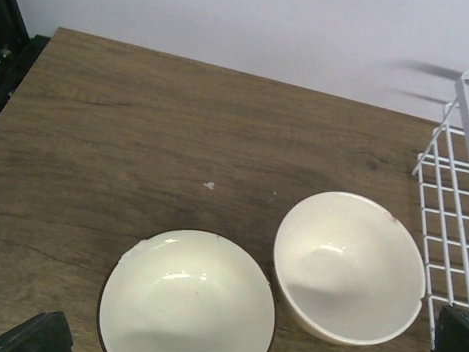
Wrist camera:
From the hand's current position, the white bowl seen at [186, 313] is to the left.
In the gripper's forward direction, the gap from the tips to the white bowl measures 6 inches.
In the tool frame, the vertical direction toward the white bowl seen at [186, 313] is down.
